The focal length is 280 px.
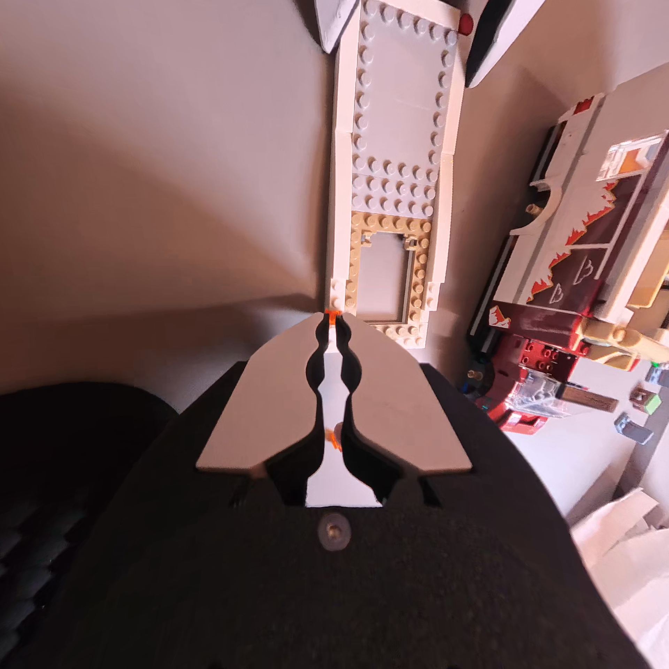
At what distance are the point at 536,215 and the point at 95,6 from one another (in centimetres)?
21.6

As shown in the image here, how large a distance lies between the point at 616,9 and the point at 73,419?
343 mm

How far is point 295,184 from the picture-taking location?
0.426 ft

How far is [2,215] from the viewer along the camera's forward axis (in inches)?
3.99

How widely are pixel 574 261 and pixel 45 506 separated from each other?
0.26 m

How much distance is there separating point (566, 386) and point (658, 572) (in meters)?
0.32

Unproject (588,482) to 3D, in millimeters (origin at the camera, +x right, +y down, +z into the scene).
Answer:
(260, 152, 287)

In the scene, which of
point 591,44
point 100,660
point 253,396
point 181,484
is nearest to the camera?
point 100,660

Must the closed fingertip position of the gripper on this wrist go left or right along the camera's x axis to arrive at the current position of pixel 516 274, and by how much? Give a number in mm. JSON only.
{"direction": "right", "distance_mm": 105}

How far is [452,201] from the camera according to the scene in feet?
0.52

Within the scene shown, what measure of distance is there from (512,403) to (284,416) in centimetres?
13.9

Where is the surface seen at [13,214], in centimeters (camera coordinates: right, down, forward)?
(-11.7, -4.4, 10.2)

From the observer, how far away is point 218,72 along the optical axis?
111mm

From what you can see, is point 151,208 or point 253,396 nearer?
point 253,396

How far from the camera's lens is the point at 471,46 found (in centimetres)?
13.5

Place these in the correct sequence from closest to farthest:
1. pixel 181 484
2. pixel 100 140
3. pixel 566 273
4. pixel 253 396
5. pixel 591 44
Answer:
pixel 181 484 < pixel 253 396 < pixel 100 140 < pixel 566 273 < pixel 591 44

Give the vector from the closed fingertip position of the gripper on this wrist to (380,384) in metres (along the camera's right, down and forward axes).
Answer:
(0.015, 0.024, -0.058)

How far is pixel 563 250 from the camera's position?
0.463 ft

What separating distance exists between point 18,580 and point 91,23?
214 millimetres

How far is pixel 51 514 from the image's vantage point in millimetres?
114

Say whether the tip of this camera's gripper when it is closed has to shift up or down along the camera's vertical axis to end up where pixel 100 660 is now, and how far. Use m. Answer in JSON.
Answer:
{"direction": "down", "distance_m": 0.051}

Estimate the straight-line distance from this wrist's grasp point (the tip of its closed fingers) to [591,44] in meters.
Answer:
0.21

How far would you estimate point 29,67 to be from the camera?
0.09 m

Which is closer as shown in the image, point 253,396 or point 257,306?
point 253,396

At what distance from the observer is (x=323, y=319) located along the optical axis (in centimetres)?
12.1

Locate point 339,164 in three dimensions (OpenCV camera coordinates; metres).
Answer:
(0.002, -0.076, 0.126)

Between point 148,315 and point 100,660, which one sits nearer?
point 100,660
